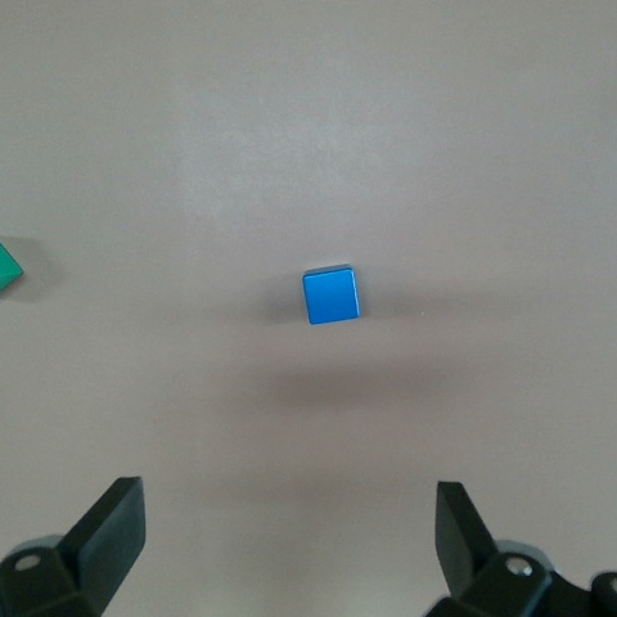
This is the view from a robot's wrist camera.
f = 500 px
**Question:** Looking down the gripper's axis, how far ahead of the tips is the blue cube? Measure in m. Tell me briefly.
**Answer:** Looks like 0.325 meters.

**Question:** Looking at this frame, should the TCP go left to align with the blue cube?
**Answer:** no

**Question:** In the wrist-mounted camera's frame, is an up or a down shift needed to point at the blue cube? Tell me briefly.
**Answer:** Up from the camera's view.

